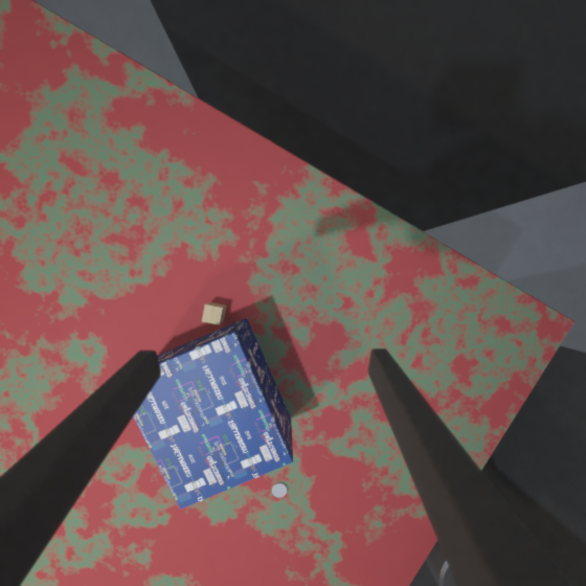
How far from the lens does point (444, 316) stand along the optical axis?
0.29 meters

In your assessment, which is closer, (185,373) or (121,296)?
(185,373)

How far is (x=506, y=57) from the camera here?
290 millimetres

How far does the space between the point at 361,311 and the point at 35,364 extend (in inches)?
14.94

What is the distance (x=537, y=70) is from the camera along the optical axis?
0.29 m

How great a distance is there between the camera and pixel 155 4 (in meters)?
0.50

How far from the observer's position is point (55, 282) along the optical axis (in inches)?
10.51

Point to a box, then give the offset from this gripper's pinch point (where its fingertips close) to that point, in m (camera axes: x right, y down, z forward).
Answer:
[216,415], offset (-0.057, 0.083, 0.118)

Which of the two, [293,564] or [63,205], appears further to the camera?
[293,564]

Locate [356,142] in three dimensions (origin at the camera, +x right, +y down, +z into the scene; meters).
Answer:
(0.153, -0.362, 0.578)

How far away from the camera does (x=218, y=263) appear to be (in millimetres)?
271

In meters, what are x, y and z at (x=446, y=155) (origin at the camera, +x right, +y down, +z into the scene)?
(0.303, -0.272, 0.474)

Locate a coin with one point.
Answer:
[279,490]

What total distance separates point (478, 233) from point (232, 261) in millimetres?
1208

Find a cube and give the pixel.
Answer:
(213, 313)

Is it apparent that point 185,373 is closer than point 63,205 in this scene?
Yes

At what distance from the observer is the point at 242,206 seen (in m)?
0.27

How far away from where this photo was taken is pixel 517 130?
0.36m

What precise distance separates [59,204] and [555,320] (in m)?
0.59

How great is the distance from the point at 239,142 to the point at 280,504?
431 millimetres
